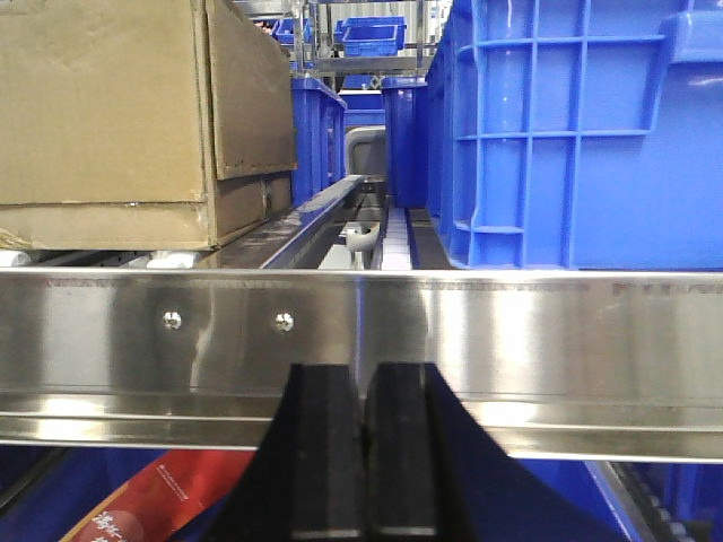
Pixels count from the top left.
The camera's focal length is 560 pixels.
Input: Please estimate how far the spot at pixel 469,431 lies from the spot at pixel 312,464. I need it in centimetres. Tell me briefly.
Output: Best guess: 2.5 centimetres.
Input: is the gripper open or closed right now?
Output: it looks closed, with the two dark fingers together.
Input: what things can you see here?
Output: a cardboard box, blue plastic crates, metal rails, a red packet and a dark gripper
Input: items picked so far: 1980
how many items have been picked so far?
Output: 1980 items
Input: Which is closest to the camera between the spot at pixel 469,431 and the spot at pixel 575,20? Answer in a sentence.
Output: It looks like the spot at pixel 469,431 is nearer.
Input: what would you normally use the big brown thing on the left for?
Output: it's a cardboard box, normally used for packing, storing or shipping things.
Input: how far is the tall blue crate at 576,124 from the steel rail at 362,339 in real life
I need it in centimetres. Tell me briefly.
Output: Approximately 16.2 centimetres.
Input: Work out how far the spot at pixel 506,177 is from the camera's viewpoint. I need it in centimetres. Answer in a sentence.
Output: I'd say 32.5 centimetres.
